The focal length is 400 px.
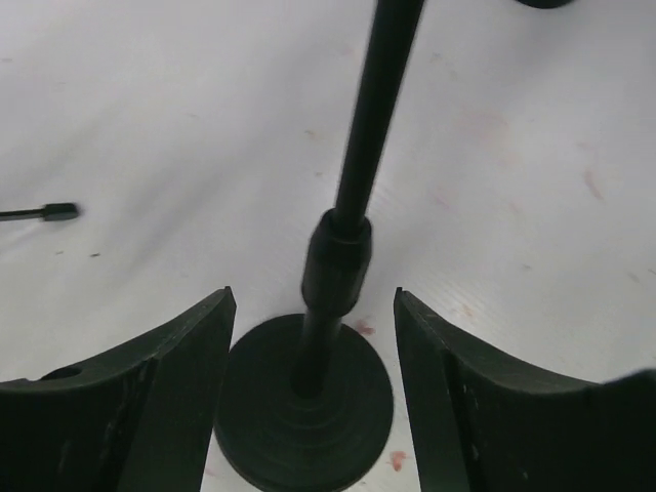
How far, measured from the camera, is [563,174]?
0.332 meters

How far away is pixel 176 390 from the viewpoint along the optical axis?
0.096 metres

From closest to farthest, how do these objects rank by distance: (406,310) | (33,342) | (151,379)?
(151,379), (406,310), (33,342)

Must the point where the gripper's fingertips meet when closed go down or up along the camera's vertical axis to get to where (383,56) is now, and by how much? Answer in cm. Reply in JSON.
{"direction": "up", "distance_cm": 6.6}

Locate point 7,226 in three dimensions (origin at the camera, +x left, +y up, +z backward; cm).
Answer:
(22.3, 1.7, -27.4)

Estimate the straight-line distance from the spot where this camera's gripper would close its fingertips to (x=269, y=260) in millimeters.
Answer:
146

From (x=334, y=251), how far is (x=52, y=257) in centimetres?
23.8

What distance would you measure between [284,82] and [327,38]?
0.056 m

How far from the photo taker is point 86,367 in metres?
0.080

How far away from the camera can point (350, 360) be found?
0.260 m

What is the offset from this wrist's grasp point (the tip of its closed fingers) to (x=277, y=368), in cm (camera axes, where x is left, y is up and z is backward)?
(2.7, -5.4, -10.0)

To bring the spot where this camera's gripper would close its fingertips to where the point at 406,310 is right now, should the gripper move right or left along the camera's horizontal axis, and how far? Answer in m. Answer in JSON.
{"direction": "right", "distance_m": 0.030}

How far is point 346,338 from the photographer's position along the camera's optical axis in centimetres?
26.9

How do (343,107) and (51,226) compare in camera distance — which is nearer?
(51,226)

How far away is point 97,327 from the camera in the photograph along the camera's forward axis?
268mm

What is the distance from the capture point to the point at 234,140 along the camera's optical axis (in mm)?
305

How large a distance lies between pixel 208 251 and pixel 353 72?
186 mm

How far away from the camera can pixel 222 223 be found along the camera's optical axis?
291 millimetres

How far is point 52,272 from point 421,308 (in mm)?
263

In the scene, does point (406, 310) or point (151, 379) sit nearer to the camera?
point (151, 379)

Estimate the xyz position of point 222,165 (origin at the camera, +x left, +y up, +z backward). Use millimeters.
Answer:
(81, 64, -300)

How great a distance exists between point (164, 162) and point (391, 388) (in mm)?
226

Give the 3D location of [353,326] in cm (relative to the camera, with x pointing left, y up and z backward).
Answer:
(-1.6, -5.4, -28.7)

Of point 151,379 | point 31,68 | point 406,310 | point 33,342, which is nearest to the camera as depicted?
point 151,379

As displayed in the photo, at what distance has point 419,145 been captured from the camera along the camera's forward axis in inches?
12.67

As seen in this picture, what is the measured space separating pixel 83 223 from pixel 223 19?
0.196 meters
